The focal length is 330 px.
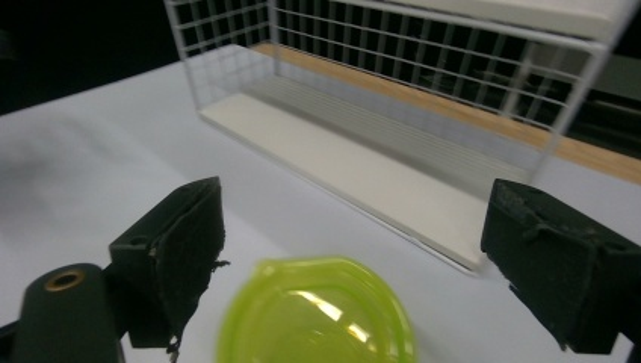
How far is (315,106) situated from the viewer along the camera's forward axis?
18.19 inches

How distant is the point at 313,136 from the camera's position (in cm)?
40.6

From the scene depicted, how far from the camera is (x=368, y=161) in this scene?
14.52 inches

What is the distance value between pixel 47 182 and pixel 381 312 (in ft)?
1.271

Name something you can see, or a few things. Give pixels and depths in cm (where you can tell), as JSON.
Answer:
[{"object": "white wire rack", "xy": [424, 97]}, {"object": "lime-green lid", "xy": [318, 313], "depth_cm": 19.1}]

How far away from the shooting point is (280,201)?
34.0 centimetres

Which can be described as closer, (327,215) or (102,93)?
(327,215)

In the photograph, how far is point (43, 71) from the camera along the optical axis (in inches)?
20.27

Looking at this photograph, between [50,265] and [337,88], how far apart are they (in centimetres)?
40.7

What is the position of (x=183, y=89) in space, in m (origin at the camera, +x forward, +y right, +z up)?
(0.536, -0.223, 0.149)

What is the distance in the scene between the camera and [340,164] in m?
0.365

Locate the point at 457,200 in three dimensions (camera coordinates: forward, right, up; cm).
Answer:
(32.1, 13.4, -1.9)

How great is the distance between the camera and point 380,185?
1.111 ft

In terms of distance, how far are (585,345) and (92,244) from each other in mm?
350

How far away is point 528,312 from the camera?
248 millimetres

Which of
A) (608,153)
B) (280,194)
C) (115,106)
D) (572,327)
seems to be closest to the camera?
(572,327)

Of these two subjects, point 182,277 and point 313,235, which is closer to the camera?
point 182,277
